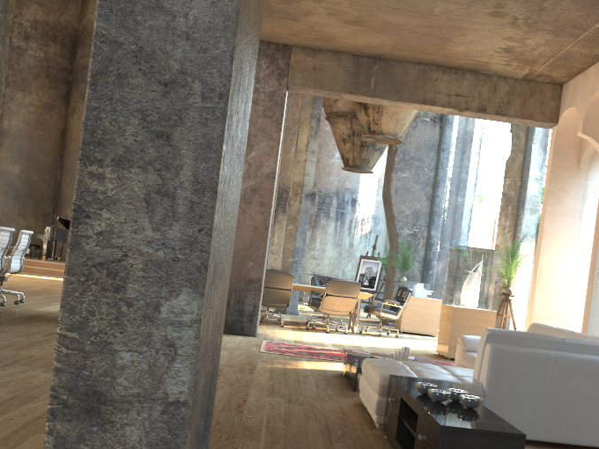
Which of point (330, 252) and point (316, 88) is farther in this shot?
point (330, 252)

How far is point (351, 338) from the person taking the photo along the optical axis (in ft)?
38.9

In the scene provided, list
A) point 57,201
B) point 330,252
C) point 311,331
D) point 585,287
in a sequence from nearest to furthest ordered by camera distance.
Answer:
point 311,331 < point 330,252 < point 57,201 < point 585,287

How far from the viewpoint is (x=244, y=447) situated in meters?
3.91

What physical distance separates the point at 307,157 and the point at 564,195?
699 cm

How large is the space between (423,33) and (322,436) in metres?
6.00

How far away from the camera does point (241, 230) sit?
10.2m

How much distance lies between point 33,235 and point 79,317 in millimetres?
23344

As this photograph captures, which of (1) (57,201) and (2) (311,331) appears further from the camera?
(1) (57,201)

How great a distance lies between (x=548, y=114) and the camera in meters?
10.4

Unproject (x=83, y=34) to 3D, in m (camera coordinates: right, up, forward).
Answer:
(-6.67, 5.83, 24.94)

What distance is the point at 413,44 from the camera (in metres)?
9.59

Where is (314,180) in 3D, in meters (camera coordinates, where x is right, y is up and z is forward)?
(0.48, 1.31, 23.76)

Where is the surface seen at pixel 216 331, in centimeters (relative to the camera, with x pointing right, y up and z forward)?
(-34, -44, 316)

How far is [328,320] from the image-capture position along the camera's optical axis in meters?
12.6

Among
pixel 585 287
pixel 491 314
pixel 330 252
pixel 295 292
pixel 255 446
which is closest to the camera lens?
pixel 255 446

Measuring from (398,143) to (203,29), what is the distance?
1299cm

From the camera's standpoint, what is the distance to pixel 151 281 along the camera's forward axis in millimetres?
2494

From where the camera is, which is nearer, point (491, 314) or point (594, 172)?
point (491, 314)

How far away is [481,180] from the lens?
40.1m

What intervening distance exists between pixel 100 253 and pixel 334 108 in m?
17.2

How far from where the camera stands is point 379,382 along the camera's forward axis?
4.79 m

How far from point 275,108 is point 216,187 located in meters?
7.90
